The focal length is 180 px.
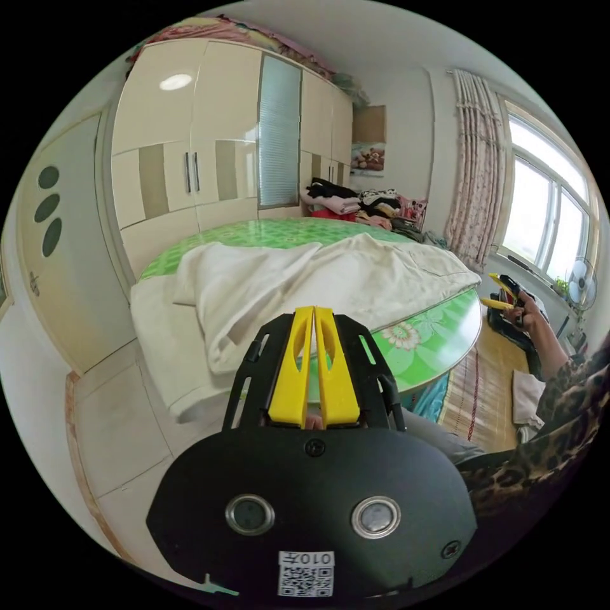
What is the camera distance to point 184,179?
2.243 ft

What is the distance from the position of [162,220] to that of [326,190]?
119.3 centimetres

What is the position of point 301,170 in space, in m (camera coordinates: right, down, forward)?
(-0.044, -1.214, 1.273)

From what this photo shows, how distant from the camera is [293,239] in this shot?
625 millimetres

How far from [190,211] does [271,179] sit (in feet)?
2.160

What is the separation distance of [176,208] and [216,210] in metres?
0.260

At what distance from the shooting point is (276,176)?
44.91 inches

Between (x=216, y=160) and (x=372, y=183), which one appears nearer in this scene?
(x=216, y=160)

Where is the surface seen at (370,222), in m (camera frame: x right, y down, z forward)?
(0.665, -0.910, 1.656)

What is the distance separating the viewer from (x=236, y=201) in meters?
1.005

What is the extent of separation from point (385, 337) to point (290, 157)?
1575mm

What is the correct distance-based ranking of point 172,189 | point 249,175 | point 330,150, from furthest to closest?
point 330,150 > point 249,175 > point 172,189

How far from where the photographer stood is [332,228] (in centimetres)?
82.7

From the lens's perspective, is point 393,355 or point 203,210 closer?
point 393,355

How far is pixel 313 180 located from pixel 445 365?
5.708 ft

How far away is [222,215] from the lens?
982 mm

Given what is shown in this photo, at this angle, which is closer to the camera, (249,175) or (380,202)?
(249,175)

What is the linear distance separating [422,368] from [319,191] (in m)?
1.519

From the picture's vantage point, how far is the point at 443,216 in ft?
4.771

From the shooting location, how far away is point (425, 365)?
19.9 centimetres

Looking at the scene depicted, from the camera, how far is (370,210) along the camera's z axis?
1.670m

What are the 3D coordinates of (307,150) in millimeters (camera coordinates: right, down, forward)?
(11, -1417, 1210)

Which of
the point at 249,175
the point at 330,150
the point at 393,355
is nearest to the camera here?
the point at 393,355
